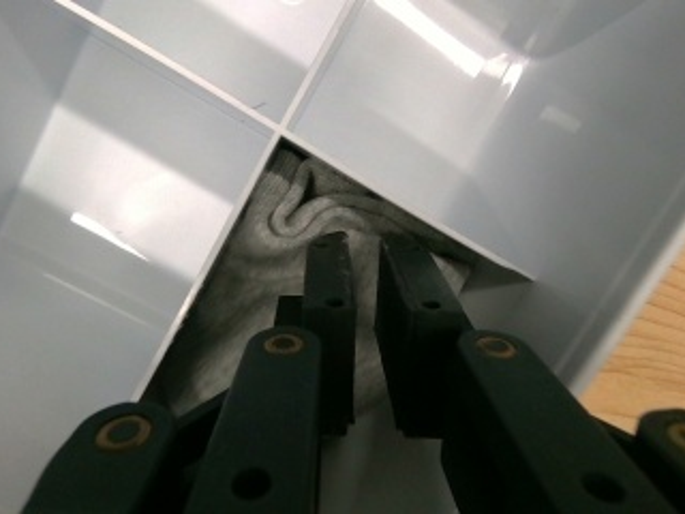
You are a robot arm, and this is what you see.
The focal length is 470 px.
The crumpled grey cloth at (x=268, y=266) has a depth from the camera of 0.12 meters.
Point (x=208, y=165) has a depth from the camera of 0.14 meters.
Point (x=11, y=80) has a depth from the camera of 0.11 meters.
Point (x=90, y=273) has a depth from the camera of 0.14 meters.
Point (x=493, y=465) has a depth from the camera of 0.06 meters.
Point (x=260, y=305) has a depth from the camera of 0.13 meters.
